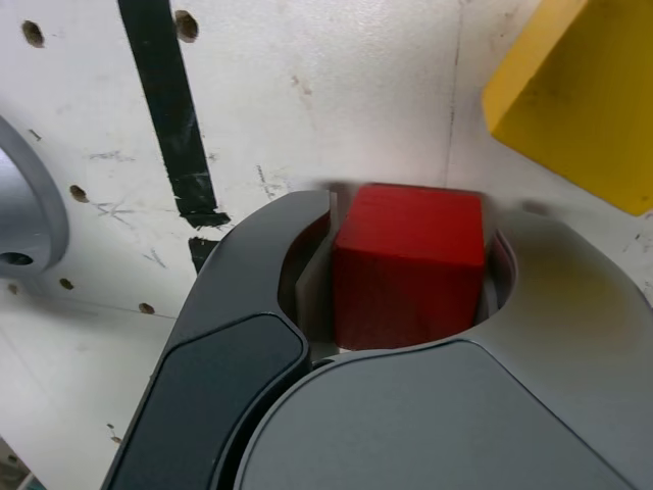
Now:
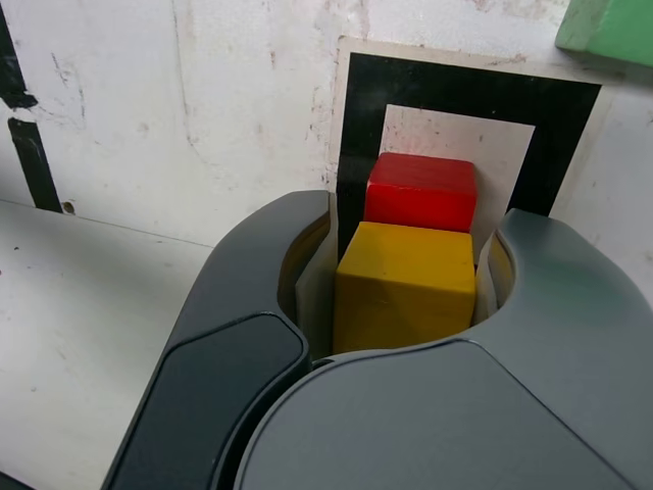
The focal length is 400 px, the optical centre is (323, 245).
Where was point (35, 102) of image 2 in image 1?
[227, 220]
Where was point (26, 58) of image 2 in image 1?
[219, 174]
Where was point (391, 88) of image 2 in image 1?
out of view
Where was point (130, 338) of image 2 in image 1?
hidden
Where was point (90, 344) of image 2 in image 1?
hidden
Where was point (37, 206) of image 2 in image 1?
hidden
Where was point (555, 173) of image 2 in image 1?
out of view
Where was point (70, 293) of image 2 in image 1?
hidden
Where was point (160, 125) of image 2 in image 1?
hidden
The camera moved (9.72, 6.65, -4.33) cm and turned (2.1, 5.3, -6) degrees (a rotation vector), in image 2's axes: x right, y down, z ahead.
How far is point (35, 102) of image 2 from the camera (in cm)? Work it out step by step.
Same point in image 1: (227, 220)
Lens distortion: small
Corrected for the turn = (227, 220) rotated by (-2.1, -5.3, 6) degrees = (190, 222)
Shift in x = 190 - 35 = 155 px
Pixels from centre = 190 - 323 = -133 px
Depth = (focal length × move right - pixels from centre × move ahead) / shift = (400 × 9.72 - (-133) × (-4.33)) / 155 = (3888 - 575.89) / 155 = 3312.11 / 155 = 21.4 cm
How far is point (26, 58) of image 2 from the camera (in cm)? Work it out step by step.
Same point in image 1: (219, 174)
Lens distortion: small
Corrected for the turn = (219, 174) rotated by (-2.1, -5.3, 6) degrees = (187, 175)
Shift in x = 187 - 26 = 161 px
Pixels from centre = 187 - 323 = -136 px
Depth = (focal length × move right - pixels from centre × move ahead) / shift = (400 × 9.72 - (-136) × (-4.33)) / 161 = (3888 - 588.88) / 161 = 3299.12 / 161 = 20.5 cm
